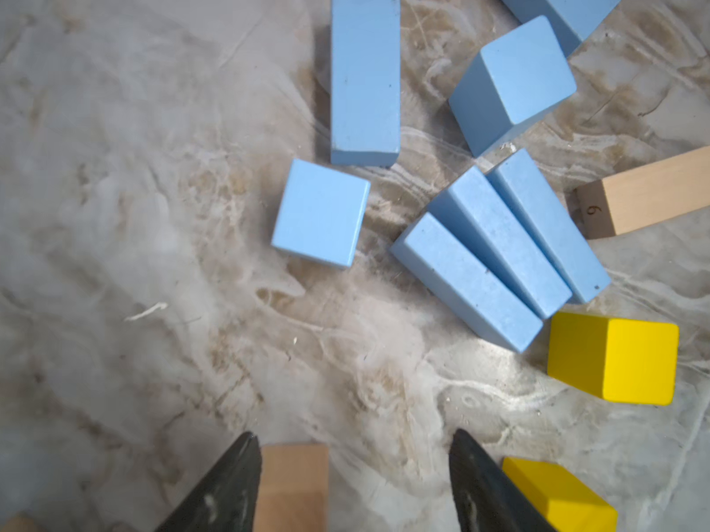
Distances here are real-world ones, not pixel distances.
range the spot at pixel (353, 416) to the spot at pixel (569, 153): 0.156 metres
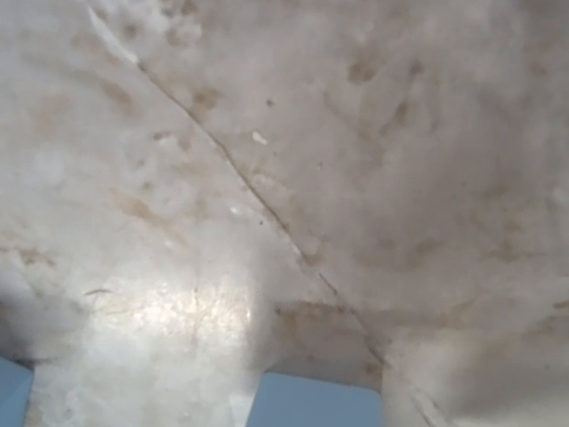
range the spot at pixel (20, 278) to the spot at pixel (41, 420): 0.043 metres
